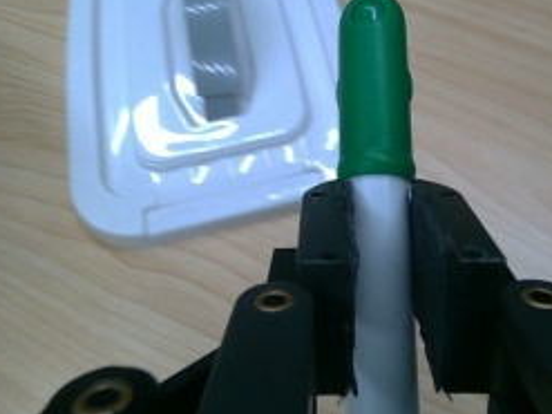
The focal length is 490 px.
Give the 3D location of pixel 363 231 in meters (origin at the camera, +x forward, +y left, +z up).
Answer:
(0.098, -0.018, -0.005)

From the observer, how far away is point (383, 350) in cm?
9.0

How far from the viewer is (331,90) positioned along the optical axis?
0.276m

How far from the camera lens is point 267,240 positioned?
25.3 cm

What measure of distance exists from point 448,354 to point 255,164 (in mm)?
197

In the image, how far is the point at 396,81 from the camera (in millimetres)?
114

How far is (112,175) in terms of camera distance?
27.2cm

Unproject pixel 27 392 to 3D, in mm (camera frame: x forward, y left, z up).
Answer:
(240, 112, -84)

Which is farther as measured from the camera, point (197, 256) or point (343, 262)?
point (197, 256)

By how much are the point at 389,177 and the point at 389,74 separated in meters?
0.028

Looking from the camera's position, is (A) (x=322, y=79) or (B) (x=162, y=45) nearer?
(A) (x=322, y=79)

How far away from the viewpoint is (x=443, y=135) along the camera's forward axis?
263mm

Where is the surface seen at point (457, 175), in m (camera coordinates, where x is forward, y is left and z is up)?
(0.252, -0.098, 0.017)

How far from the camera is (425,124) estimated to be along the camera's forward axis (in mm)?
268

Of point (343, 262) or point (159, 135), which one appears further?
point (159, 135)

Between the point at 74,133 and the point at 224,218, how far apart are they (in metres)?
0.102

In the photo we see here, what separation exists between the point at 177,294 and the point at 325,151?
10.4 cm

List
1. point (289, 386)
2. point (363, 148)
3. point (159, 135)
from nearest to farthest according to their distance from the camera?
1. point (289, 386)
2. point (363, 148)
3. point (159, 135)

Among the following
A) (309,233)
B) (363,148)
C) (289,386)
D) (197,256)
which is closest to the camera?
(289,386)

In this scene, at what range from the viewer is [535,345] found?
59 mm

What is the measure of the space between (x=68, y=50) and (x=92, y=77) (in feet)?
0.098

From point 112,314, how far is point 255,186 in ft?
0.305

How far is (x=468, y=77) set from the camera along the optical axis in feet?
0.909
